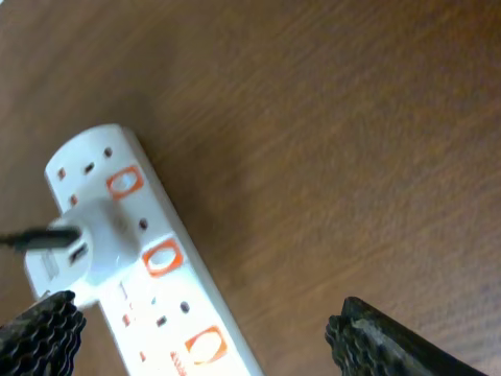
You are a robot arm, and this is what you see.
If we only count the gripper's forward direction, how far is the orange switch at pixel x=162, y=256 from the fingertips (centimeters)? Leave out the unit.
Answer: 9.3
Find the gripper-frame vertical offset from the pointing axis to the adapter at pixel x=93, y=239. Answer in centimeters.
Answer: down 2.8
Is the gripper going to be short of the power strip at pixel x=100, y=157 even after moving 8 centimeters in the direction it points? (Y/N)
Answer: Y.
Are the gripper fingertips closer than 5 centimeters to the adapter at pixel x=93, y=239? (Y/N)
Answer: N.
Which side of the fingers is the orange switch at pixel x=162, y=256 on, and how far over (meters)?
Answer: left 0.029
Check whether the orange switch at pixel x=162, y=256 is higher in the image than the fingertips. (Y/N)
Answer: Y.
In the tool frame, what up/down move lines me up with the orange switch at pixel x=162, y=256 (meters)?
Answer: down 0.049
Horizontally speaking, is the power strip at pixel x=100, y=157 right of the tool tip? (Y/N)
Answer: N.
